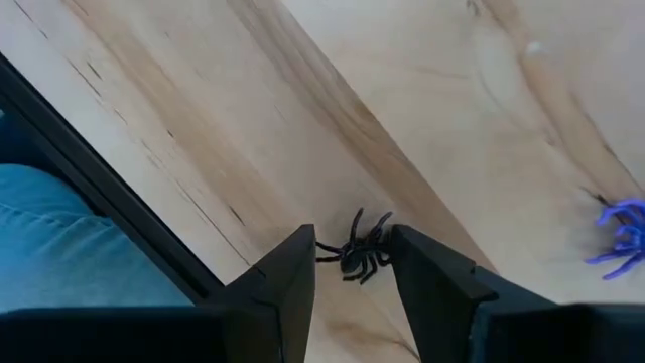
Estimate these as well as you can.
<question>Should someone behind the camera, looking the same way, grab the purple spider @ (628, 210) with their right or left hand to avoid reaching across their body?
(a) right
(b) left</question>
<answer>a</answer>
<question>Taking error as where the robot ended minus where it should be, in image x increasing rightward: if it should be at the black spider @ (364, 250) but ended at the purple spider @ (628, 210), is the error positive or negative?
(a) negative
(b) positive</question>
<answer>b</answer>
